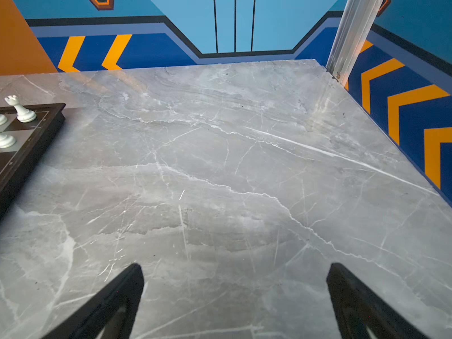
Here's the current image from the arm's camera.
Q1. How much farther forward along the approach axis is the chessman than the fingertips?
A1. 0.180 m

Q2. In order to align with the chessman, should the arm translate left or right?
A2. Left

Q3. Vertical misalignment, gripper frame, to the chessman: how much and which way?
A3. 0.032 m up

